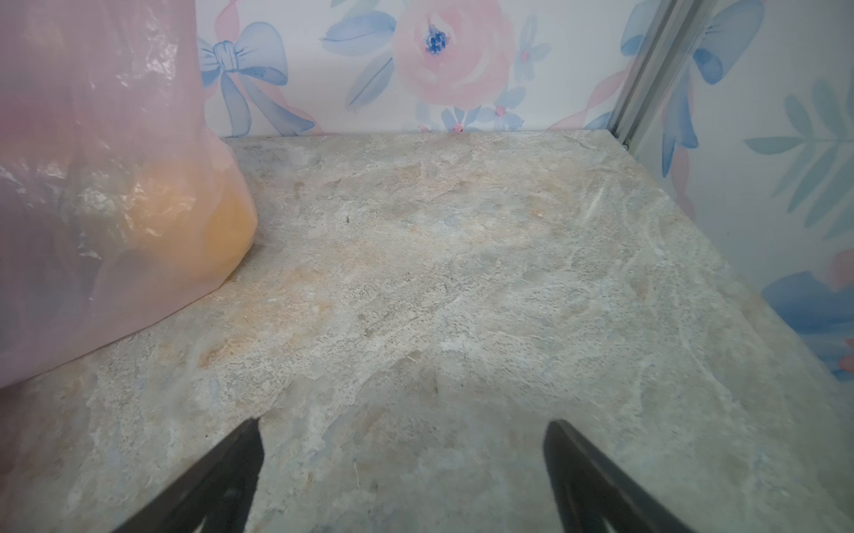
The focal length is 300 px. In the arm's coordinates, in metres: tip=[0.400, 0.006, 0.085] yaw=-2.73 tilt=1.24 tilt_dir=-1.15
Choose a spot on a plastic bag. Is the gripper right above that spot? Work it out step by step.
Plastic bag: pixel (129, 220)
Spot straight below the gripper: (404, 488)
Error right in the image ≈ -0.154 m
Error up in the image ≈ 0.108 m
Image right, in the arm's axes = (cos(yaw), sin(yaw)) = (cos(-2.73), sin(-2.73)) = (-0.916, -0.400)
Image up, in the arm's axes = (-sin(yaw), cos(yaw)) = (0.400, -0.916)
Move = error right × image right + error up × image up = -0.154 × (-0.916, -0.400) + 0.108 × (0.400, -0.916) = (0.184, -0.037) m
New position = tip + move = (0.400, 0.006) + (0.184, -0.037) = (0.584, -0.031) m
Length of the move = √(0.184² + (-0.037)²) = 0.188 m
Lined up (within 0.02 m)? 0.188 ≥ 0.02, so no
